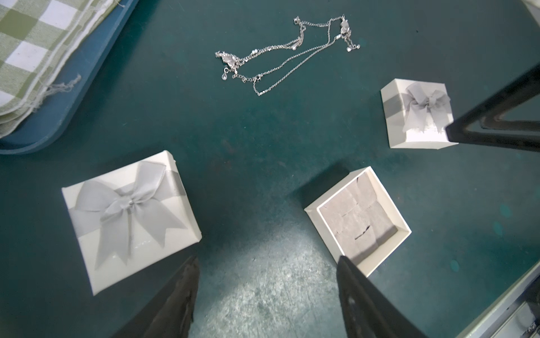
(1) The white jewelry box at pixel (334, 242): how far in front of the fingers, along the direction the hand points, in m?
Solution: Roughly 0.060m.
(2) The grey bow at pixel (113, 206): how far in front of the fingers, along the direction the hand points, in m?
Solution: Roughly 0.044m.
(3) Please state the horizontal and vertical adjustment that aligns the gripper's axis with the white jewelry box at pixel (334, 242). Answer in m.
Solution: 0.061m to the right; 0.048m down.
